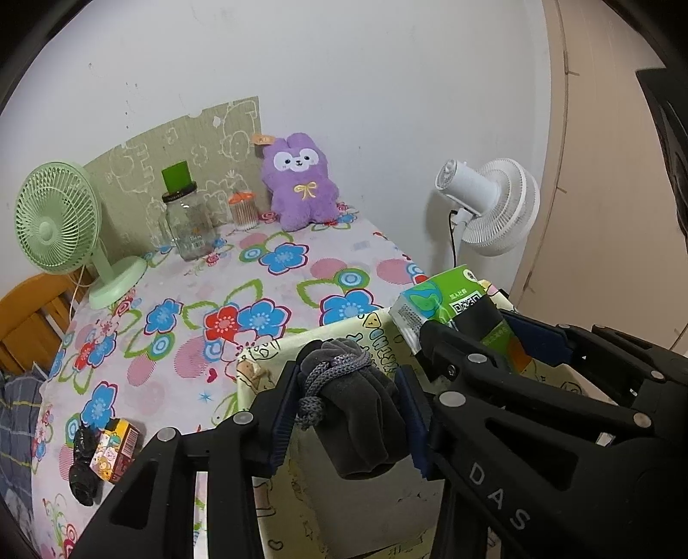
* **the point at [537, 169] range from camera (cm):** 82
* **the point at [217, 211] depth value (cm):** 55
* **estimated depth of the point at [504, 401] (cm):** 6
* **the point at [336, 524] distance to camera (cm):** 14
